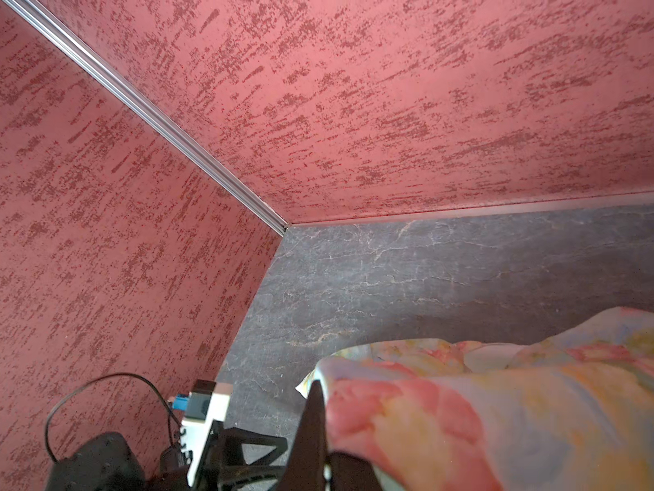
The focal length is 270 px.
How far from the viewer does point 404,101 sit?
0.400 metres

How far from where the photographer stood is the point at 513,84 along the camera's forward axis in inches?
12.97

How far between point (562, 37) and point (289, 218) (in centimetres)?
74.0

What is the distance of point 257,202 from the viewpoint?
2.841 feet

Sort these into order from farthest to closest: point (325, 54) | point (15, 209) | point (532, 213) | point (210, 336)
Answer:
point (210, 336) > point (15, 209) > point (532, 213) > point (325, 54)

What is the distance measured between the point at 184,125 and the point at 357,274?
0.548 metres

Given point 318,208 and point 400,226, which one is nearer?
point 400,226

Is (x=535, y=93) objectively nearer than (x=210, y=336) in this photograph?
Yes

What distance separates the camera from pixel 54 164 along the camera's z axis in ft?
1.811

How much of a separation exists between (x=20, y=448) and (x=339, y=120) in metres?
0.832

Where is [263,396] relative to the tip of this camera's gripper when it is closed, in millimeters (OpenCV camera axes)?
(-137, 254, 499)

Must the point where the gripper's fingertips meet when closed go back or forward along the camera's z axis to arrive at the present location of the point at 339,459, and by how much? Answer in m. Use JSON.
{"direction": "back", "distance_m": 0.032}

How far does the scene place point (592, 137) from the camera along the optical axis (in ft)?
1.141

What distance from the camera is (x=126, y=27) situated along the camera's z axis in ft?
1.575

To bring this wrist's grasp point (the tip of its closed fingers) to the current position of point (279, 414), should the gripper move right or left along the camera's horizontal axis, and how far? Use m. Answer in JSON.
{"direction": "left", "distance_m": 0.093}

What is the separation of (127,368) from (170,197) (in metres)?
0.398

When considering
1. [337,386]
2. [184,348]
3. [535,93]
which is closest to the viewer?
[337,386]

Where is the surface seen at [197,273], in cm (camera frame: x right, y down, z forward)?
(-36.1, 7.2, 76.0)

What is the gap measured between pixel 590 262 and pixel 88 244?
2.944ft

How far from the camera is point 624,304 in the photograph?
328mm

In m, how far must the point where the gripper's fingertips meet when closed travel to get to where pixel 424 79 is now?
0.390

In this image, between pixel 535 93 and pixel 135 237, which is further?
pixel 135 237

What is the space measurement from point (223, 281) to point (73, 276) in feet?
1.094

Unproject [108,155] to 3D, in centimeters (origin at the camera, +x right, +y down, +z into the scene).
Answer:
(-50.0, -19.2, 61.5)

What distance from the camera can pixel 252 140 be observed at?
622 millimetres

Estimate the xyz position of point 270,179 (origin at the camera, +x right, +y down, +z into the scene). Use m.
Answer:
(-0.154, -0.168, 0.741)

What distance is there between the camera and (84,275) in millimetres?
586
